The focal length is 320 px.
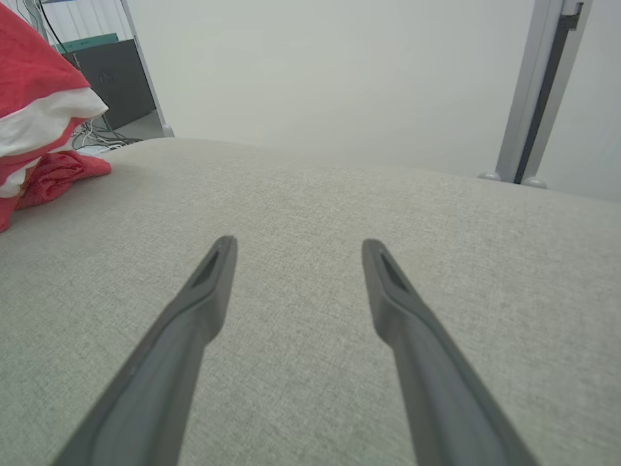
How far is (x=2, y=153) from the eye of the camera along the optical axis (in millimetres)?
265

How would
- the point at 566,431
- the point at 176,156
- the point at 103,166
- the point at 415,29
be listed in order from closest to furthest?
the point at 566,431, the point at 103,166, the point at 176,156, the point at 415,29

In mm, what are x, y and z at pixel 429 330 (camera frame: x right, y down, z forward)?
(28, 23, 74)

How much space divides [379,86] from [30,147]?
1.794 ft

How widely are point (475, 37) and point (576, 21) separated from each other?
0.419 feet

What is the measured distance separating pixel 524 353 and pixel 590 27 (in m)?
0.507

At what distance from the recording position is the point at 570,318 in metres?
0.168

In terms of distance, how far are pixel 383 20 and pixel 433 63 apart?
0.116m

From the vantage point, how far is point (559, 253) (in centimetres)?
21.1

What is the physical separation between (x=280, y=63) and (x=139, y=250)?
1.931 feet

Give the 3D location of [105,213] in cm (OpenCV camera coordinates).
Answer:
(-20.7, -1.9, 31.0)

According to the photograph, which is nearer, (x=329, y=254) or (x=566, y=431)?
(x=566, y=431)

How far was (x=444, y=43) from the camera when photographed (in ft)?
1.673

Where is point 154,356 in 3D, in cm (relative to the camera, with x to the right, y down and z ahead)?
(-3.2, 2.6, 6.4)

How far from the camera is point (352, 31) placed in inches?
22.63

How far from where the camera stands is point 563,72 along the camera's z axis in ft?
1.488

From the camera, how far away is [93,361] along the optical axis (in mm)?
175

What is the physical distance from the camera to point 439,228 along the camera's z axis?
0.242 meters

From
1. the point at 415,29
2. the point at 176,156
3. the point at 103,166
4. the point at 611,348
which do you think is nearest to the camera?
the point at 611,348

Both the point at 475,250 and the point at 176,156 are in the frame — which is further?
the point at 176,156

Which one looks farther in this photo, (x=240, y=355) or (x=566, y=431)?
(x=240, y=355)

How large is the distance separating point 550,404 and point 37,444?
0.780ft

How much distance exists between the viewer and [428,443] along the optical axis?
61mm
